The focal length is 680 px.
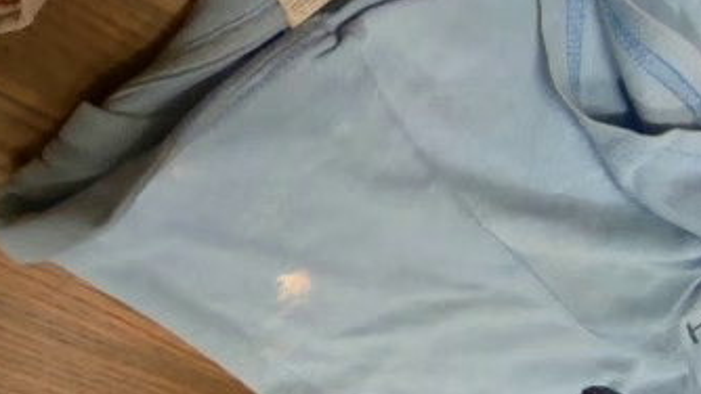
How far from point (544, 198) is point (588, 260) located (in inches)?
1.37

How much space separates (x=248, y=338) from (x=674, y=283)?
0.578 feet

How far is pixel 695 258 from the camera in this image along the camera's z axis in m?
0.293

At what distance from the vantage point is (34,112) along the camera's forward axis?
7.59 inches

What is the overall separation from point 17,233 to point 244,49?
0.091 meters

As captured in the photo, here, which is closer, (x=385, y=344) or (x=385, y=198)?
(x=385, y=198)

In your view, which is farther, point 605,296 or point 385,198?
point 605,296

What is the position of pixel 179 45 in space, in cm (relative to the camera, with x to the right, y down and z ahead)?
(-5.2, -4.6, 19.9)

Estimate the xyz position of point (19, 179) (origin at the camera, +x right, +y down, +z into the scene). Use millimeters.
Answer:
(-103, -5, 199)

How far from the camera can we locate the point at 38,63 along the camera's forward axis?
0.187m

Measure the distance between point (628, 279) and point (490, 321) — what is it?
6.0cm

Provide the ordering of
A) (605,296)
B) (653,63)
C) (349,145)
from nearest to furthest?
(349,145) < (653,63) < (605,296)

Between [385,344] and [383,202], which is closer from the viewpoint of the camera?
[383,202]

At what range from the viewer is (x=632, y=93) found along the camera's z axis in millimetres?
256

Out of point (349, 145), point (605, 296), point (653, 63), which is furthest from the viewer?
point (605, 296)

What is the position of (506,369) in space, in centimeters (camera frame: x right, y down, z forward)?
(6.2, 7.1, 29.5)

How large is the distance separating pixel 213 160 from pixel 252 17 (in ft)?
0.149

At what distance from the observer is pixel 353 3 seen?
210 millimetres

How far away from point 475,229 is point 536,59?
0.207 ft

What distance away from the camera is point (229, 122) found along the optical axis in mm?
207

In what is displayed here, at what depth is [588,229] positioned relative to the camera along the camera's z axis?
0.272 m

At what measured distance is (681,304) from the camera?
305mm

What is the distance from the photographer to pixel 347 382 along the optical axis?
274 millimetres
